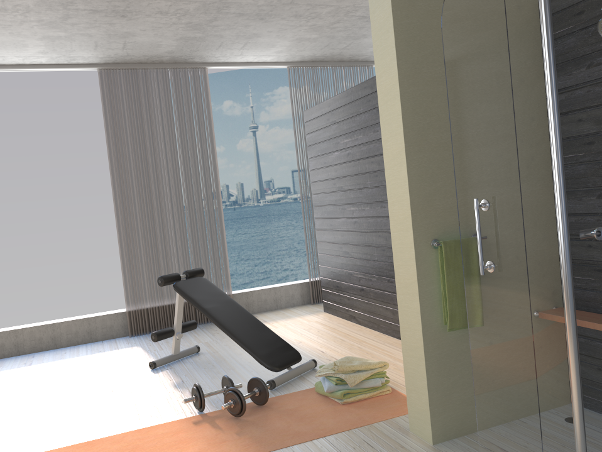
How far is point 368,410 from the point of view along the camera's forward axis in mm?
3163

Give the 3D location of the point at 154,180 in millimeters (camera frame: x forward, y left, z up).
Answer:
(5775, 1525, 470)

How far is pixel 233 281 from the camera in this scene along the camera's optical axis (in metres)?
36.4

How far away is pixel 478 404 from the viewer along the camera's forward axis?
2349 millimetres

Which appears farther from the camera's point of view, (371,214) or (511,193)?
(371,214)

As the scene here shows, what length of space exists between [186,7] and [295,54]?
189cm

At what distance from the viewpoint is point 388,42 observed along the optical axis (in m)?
2.62

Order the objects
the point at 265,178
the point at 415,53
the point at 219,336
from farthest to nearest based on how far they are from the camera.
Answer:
the point at 265,178 > the point at 219,336 > the point at 415,53

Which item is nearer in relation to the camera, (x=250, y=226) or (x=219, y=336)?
(x=219, y=336)

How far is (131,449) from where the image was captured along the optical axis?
2.96m

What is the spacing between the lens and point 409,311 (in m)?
2.72

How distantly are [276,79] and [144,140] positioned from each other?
100 ft

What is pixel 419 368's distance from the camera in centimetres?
269

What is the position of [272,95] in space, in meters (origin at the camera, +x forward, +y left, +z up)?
(35.23, 1.81, 8.23)

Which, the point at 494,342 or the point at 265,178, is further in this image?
the point at 265,178

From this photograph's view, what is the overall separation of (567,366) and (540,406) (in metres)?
0.23

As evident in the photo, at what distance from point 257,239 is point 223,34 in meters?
31.2

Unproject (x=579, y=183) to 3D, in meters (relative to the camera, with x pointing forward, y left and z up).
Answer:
(1.86, -0.92, 0.14)

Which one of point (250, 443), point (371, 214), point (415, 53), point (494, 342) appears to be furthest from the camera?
point (371, 214)

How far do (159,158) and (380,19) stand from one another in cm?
366

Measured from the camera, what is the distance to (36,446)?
3.13m

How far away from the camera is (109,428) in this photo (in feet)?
10.8

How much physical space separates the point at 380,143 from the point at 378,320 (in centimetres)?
153
